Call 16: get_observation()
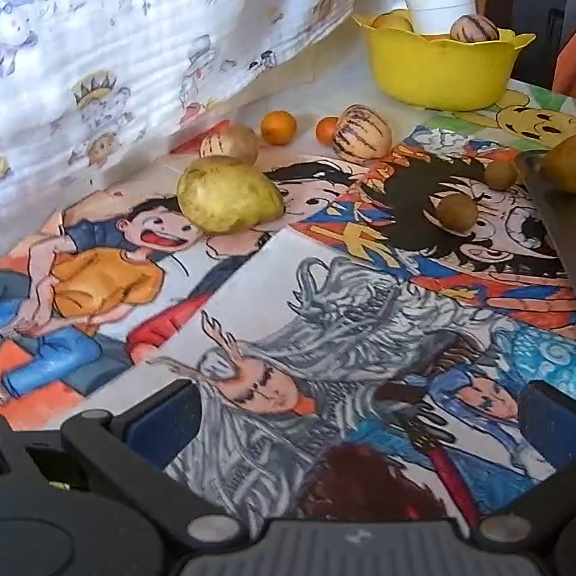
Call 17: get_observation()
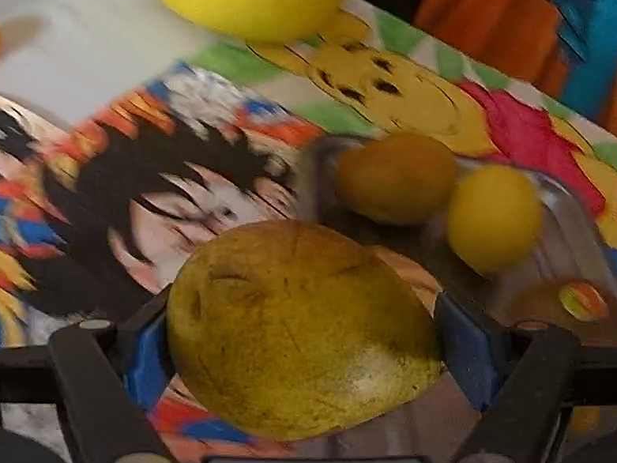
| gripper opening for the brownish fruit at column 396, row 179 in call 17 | 69 mm. |
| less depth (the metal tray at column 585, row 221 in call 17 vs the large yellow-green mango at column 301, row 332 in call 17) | The large yellow-green mango. |
